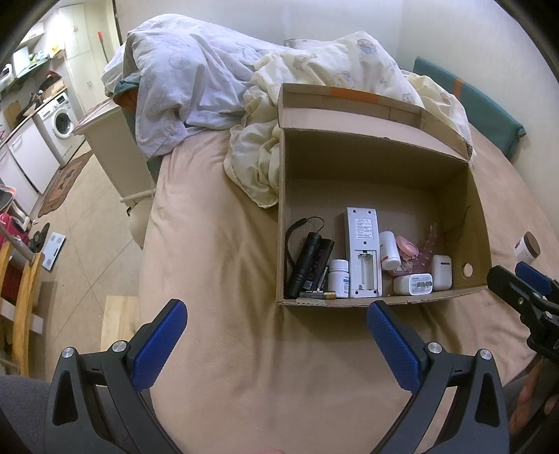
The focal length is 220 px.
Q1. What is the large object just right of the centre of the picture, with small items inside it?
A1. It is an open cardboard box.

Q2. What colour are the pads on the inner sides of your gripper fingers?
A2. They are blue.

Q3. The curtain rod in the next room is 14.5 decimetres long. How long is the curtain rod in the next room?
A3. 14.5 decimetres

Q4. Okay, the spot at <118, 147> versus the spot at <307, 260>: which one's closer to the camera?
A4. The spot at <307, 260>, I think.

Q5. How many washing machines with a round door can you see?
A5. There is one washing machine with a round door.

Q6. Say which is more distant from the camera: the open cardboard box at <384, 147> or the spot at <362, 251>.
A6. The spot at <362, 251> is more distant.

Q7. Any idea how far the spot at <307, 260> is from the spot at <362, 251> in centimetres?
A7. Approximately 7 centimetres.

